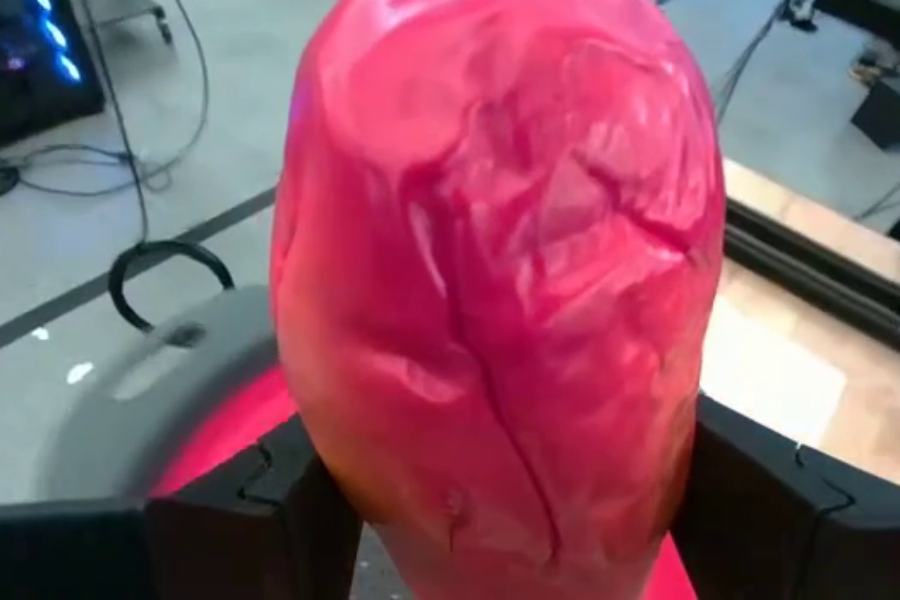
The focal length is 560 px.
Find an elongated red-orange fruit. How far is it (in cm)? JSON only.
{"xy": [503, 276], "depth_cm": 6.1}
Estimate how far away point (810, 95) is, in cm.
285.4
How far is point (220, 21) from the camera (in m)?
2.645
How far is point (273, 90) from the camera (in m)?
2.301
